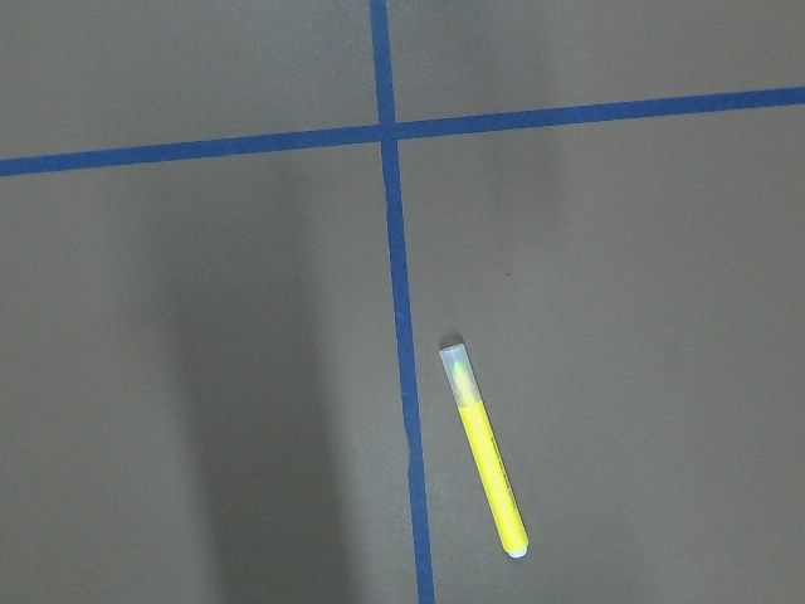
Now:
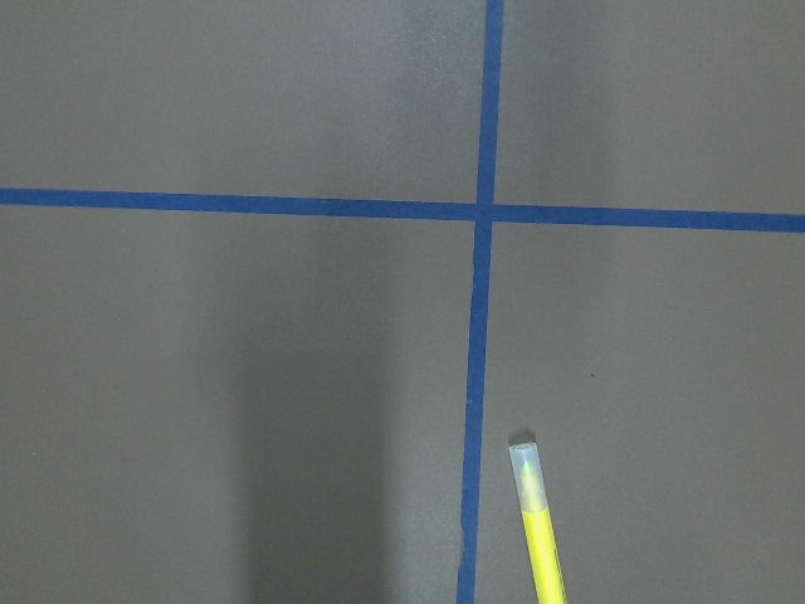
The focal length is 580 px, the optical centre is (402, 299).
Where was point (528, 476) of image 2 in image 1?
[460, 374]
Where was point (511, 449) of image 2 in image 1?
[441, 353]
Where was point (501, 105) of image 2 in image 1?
[390, 24]
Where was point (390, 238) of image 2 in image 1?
[301, 168]
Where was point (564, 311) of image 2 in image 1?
[474, 217]
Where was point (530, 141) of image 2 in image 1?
[422, 57]
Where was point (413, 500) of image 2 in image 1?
[357, 413]
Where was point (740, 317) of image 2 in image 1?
[637, 202]
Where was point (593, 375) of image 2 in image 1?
[508, 274]
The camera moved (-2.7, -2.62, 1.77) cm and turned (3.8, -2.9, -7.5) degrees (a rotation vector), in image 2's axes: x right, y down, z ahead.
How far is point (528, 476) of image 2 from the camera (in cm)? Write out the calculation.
In image 1: (460, 374)
Lens distortion: small
Corrected for the turn = (460, 374) rotated by (-3.8, 2.9, 7.5) degrees = (478, 423)
Shift in y = 423 - 476 = -53 px
Pixels from centre = 423 - 299 = 124 px
Depth = (focal length × move down - pixels from centre × move ahead) / shift = (580 × (-2.62) - 124 × 1.77) / (-53) = (-1519.6 - 219.48) / (-53) = -1739.08 / (-53) = 32.8 cm
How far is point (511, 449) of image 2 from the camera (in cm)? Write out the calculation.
In image 1: (441, 353)
Lens distortion: small
Corrected for the turn = (441, 353) rotated by (-3.8, 2.9, 7.5) degrees = (461, 399)
Shift in x = 461 - 511 = -50 px
Pixels from centre = 461 - 402 = 59 px
Depth = (focal length × move right - pixels from centre × move ahead) / shift = (580 × (-2.7) - 59 × 1.77) / (-50) = (-1566 - 104.43) / (-50) = -1670.43 / (-50) = 33.4 cm
